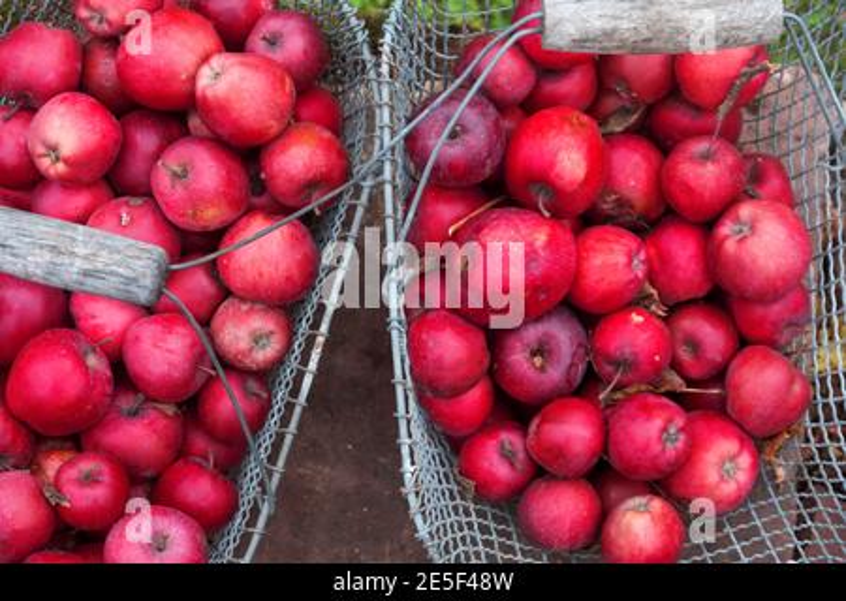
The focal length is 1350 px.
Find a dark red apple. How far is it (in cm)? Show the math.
Pixel: (557, 162)
Opposite edges: (553, 215), (561, 107)
Span in the image = sqrt((561 - 553)^2 + (215 - 107)^2) = 108 px
Physical span: about 7.0 cm
Depth = focal length * physical span / span in the image = 1350 * 7.0 / 108 = 87.5 cm
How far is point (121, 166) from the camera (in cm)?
94.7
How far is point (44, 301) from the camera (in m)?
0.912
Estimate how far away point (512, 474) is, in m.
0.909
